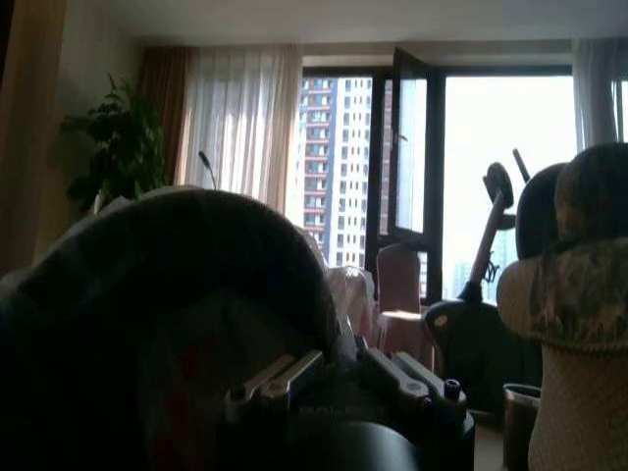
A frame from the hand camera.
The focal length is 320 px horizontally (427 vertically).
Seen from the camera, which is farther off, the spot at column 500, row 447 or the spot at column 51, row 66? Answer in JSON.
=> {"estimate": "spot at column 51, row 66"}
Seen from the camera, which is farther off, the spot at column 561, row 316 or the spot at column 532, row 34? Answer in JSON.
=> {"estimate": "spot at column 532, row 34"}
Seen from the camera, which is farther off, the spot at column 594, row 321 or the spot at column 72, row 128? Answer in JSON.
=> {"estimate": "spot at column 72, row 128"}
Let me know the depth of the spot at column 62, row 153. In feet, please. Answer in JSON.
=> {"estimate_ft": 8.4}
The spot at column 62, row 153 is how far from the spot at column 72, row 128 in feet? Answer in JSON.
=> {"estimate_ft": 0.6}
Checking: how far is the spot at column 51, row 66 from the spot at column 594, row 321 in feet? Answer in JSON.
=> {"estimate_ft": 11.4}
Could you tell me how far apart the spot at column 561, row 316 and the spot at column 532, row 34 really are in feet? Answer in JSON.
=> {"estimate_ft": 9.8}
